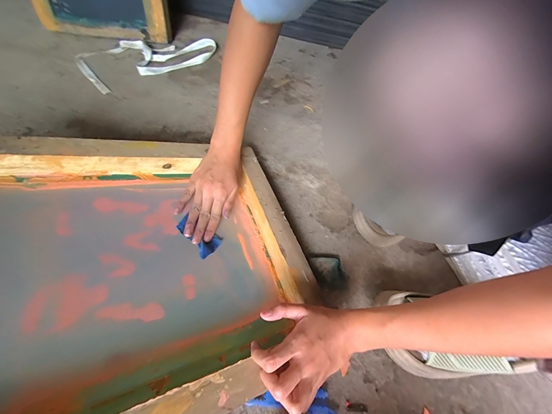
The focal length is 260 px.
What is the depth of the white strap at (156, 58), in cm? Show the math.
Edge pixels: (86, 78), (210, 38)
Actual span ≈ 36.2 cm
Span in the image = √((210 − 86)² + (78 − 38)²) = 130 px
Depth = focal length × actual span / span in the image = 260 × 36.2 / 130 = 72.4 cm
